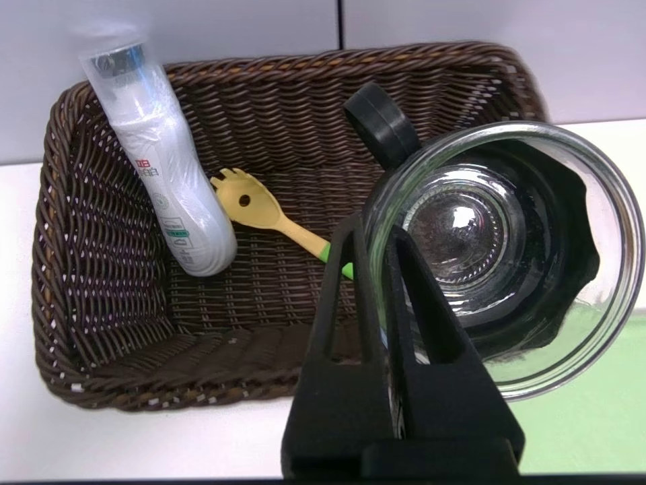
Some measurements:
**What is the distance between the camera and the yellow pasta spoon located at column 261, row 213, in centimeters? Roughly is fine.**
approximately 33 centimeters

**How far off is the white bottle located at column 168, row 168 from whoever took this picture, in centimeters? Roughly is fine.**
approximately 27 centimeters

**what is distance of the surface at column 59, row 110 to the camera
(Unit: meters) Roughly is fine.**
approximately 0.28 meters

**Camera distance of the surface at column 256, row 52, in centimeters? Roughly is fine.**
approximately 27 centimeters

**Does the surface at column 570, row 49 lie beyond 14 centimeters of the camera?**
yep

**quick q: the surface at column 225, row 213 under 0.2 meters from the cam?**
nope

